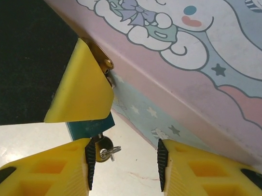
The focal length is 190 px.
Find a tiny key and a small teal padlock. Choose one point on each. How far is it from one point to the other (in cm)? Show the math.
Tiny key: at (105, 148), depth ≈ 11.2 cm
Small teal padlock: at (91, 127), depth ≈ 10.5 cm
Difference across the image ≈ 1.6 cm
Depth difference = 11.2 − 10.5 = 0.7 cm
Total distance = √(difference across the image² + depth difference²) = √(1.6² + 0.7²) = 1.7 cm
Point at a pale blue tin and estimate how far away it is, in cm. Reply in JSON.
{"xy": [188, 37], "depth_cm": 8.1}
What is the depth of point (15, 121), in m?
0.064
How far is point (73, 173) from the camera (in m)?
0.063
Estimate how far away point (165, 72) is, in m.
0.074
